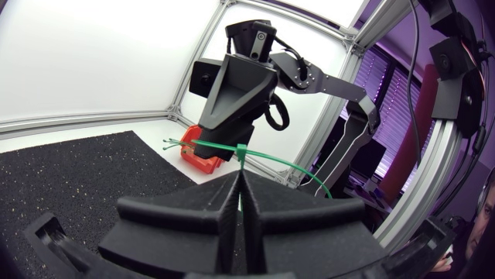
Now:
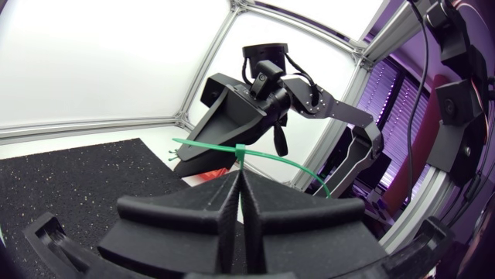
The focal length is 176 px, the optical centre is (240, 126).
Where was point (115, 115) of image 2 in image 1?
[107, 108]
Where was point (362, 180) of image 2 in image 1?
[357, 170]
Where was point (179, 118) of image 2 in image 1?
[171, 112]
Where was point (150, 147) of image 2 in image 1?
[143, 139]
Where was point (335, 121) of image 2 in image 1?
[327, 108]
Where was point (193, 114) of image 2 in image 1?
[185, 106]
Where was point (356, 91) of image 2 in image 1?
[348, 76]
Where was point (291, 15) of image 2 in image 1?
[282, 5]
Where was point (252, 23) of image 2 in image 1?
[243, 14]
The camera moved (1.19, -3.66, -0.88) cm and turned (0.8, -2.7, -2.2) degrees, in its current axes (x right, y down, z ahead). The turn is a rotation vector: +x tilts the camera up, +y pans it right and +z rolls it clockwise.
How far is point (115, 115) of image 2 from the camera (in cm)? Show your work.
In image 1: (107, 108)
Lens distortion: too large to triangulate
Estimated depth ≈ 58.7 cm
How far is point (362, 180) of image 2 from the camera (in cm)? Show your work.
In image 1: (357, 170)
Lens distortion: too large to triangulate
Estimated depth ≈ 148.5 cm
